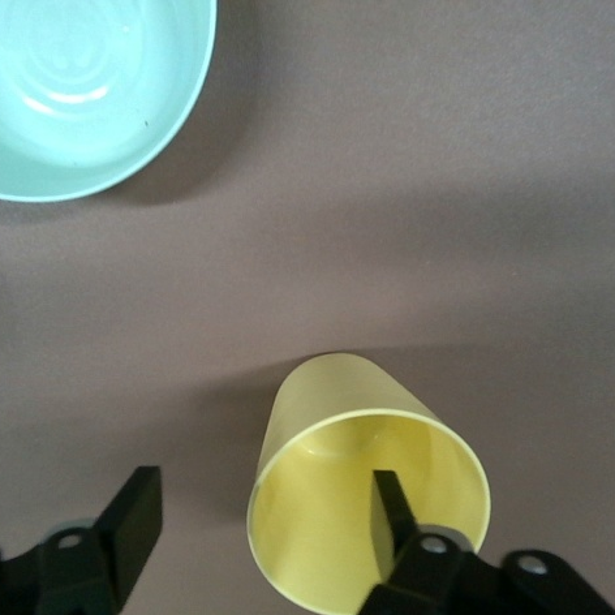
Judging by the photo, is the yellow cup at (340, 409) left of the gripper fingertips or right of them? right
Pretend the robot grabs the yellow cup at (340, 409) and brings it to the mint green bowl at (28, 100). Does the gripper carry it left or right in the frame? left
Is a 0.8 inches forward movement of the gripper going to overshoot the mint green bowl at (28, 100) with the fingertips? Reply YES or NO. NO
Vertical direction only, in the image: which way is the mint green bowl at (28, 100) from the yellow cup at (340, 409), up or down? up
